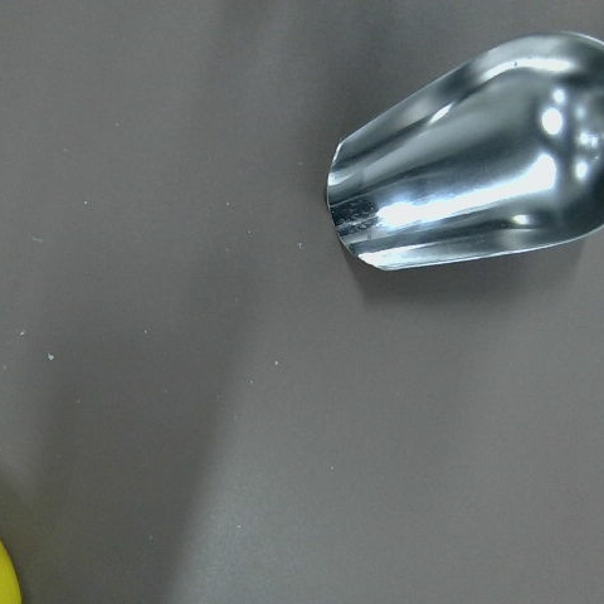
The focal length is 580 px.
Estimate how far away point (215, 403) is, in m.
0.31
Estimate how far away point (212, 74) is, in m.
0.31
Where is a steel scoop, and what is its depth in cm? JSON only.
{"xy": [519, 154], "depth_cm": 28.4}
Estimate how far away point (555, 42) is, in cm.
26.9
